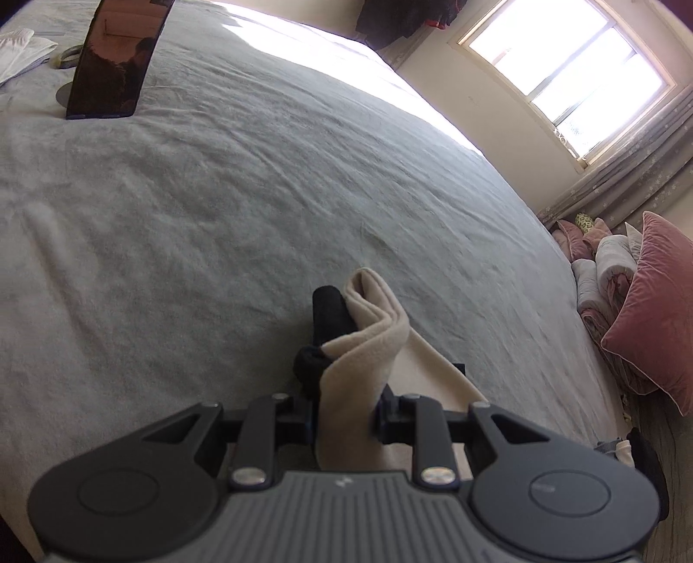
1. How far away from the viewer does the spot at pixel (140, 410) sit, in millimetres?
127 mm.
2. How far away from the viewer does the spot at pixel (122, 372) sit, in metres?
0.130 m.
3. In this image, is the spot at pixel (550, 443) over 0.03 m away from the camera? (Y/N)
Y.
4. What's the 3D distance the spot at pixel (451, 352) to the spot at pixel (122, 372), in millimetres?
276 mm.
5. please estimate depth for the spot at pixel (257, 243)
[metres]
0.227 m.
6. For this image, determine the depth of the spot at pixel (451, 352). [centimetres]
30.3 cm.
